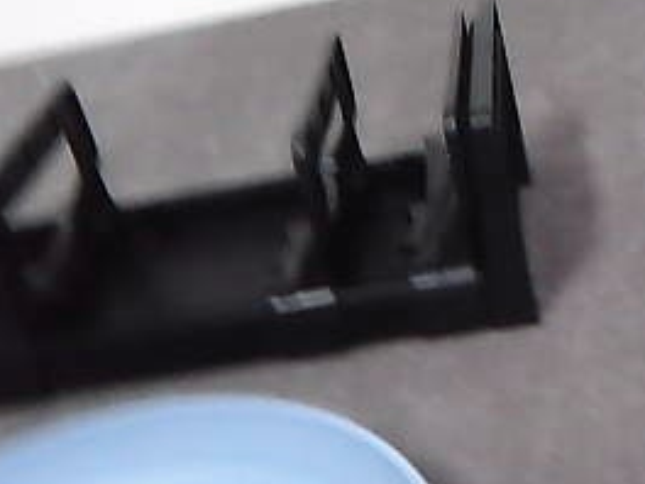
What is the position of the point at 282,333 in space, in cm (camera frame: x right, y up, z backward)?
(-1.4, -3.3, -39.6)

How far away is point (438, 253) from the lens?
0.39 metres

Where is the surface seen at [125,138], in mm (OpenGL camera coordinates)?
(-104, 55, -631)

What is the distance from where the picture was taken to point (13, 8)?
0.79 m

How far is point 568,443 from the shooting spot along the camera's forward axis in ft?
1.04

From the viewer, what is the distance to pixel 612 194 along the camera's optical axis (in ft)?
1.43

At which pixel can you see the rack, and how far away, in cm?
(147, 267), 47.2 cm

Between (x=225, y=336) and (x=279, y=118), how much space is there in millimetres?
222

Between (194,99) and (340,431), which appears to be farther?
(194,99)

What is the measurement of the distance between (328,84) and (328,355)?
0.362 feet

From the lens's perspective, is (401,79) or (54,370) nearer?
(54,370)

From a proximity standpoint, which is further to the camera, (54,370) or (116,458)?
(54,370)

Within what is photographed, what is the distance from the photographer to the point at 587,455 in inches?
12.18

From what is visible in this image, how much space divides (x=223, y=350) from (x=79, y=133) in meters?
0.13

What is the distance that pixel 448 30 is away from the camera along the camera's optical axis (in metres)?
0.65

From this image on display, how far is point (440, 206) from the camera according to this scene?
16.15 inches

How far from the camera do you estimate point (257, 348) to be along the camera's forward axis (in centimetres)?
40.1

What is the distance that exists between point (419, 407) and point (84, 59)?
49.4 cm
